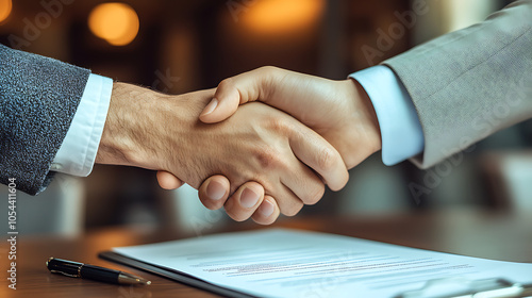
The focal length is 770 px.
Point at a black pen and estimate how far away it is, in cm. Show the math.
Location: (92, 272)
Edge pixels: (46, 264), (150, 283)
Size in pixels = √((150 - 46)² + (283 - 264)²) = 106 px
Physical size ≈ 11.5 cm
Distance from the camera = focal length × physical size / size in pixels = 770 × 11.5 / 106 = 83.5 cm
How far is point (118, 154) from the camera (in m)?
1.07
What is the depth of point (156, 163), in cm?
109.7
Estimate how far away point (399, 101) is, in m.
1.15
